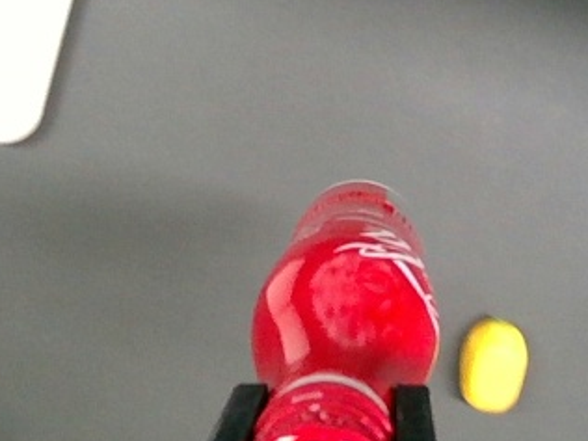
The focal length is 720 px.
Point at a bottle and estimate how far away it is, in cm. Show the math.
Pixel: (347, 326)
Opposite edges: (258, 369), (427, 377)
Size in pixels = sqrt((427 - 258)^2 + (377 - 369)^2) = 169 px
Actual size ≈ 3.9 cm
Distance = focal length * actual size / size in pixels = 720 * 3.9 / 169 = 16.6 cm
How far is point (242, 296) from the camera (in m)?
0.62
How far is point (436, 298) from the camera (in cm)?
62.9
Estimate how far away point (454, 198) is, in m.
0.62
